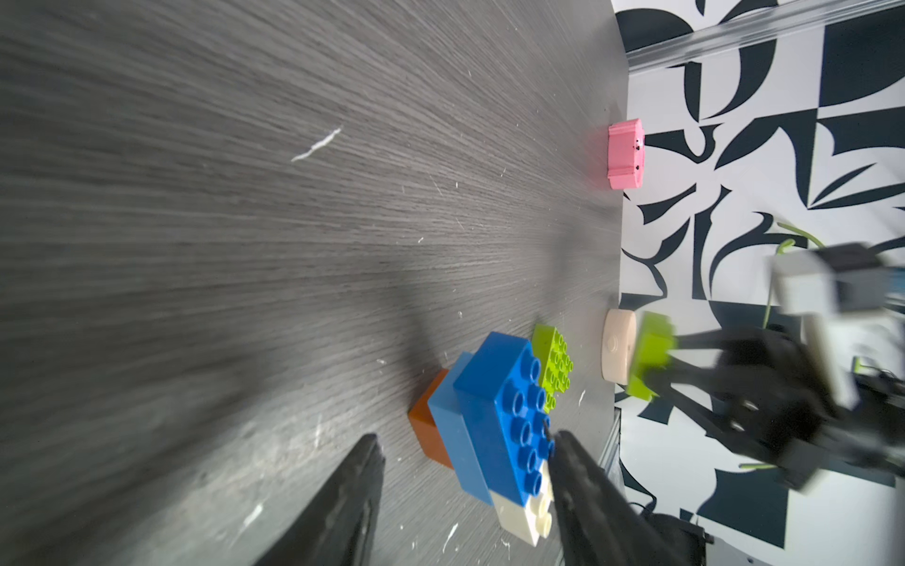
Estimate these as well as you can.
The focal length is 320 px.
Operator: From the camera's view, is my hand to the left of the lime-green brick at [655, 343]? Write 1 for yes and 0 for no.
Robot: 1
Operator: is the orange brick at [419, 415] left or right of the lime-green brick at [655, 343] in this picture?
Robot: left
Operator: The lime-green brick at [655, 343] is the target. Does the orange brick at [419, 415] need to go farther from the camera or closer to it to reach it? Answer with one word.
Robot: farther
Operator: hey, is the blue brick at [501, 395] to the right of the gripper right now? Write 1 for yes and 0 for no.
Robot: 1
